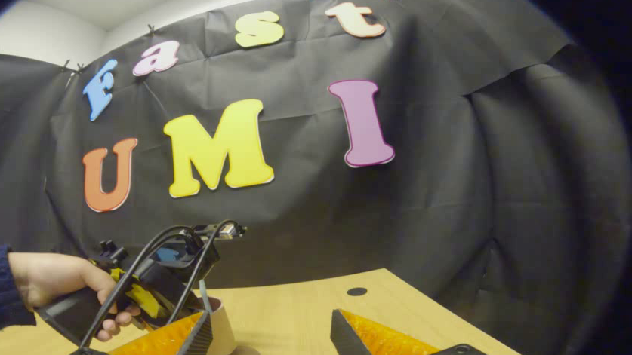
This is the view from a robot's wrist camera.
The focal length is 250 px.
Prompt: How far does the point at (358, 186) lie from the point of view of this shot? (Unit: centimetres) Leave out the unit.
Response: 69

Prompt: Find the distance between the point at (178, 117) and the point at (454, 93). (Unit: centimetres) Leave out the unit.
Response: 97

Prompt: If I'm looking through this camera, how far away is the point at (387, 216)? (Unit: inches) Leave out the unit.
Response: 27

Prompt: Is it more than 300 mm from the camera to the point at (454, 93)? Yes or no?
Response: yes

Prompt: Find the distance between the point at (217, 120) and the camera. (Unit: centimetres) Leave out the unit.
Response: 74

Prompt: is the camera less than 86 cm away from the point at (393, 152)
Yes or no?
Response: yes

